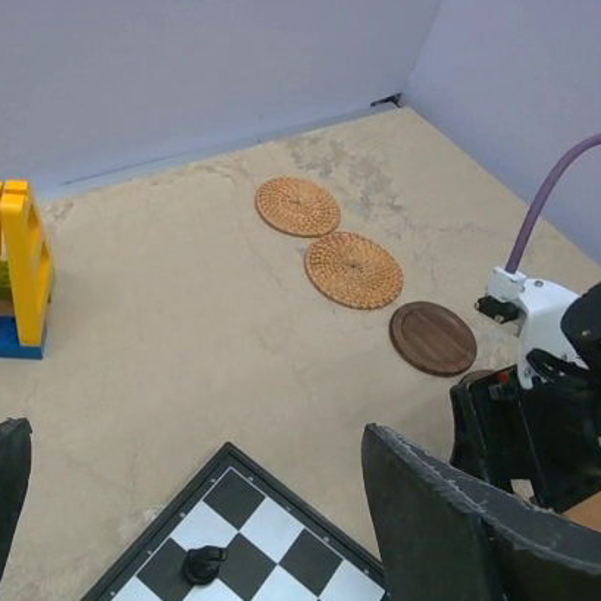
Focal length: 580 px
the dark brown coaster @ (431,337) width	88 millimetres
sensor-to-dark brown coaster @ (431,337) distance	574 millimetres
